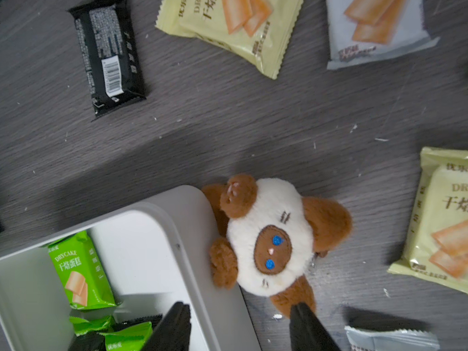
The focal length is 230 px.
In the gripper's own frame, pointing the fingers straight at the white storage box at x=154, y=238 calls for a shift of 8.3 cm to the left and 4.5 cm down.
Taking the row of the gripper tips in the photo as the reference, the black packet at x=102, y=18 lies above it.
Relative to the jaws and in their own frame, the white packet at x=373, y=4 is 6.6 cm to the right, 11.2 cm up and 8.7 cm forward.
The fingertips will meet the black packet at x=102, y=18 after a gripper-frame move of 10.9 cm to the left, 11.2 cm up and 14.0 cm forward.
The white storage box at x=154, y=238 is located 13.5 cm from the end effector's fingertips.
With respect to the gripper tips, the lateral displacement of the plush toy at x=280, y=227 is 1.8 cm to the right.
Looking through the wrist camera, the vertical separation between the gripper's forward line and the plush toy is 0.4 cm up.
